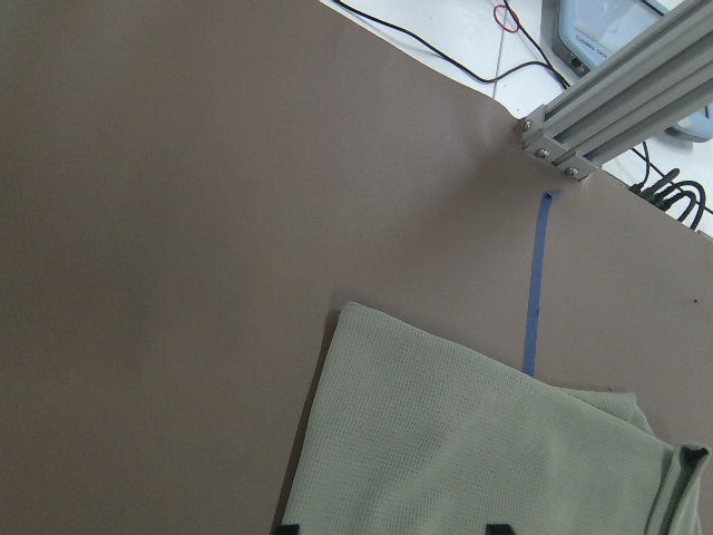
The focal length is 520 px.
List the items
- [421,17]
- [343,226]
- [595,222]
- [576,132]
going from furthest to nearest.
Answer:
[421,17] > [595,222] > [576,132] > [343,226]

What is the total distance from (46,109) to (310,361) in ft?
0.626

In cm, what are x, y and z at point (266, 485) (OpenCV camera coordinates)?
(-4.5, 10.7, 25.8)

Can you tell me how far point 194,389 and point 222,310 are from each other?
0.141 ft

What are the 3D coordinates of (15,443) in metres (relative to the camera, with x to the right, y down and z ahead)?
(-0.145, 0.073, 0.218)

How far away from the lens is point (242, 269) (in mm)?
288

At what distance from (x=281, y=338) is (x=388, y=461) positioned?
9.1 centimetres

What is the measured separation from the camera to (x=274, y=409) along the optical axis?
0.891ft

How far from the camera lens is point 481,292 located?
0.359m

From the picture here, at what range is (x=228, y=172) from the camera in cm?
30.1

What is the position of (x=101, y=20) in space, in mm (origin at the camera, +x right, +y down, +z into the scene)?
(-146, -143, 295)

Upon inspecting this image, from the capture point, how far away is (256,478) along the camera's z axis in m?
0.257

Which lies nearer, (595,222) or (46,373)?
(46,373)

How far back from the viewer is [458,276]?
354 millimetres

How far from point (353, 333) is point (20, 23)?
24.6cm

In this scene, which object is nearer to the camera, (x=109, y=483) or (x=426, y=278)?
(x=109, y=483)

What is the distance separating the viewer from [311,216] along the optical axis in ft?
1.041

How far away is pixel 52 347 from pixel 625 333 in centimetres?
39.5

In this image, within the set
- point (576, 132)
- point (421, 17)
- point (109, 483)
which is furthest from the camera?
point (421, 17)

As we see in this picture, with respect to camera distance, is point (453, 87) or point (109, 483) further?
point (453, 87)

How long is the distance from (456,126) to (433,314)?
0.155m

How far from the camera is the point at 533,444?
1.104ft

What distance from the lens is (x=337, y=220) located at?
1.066 feet
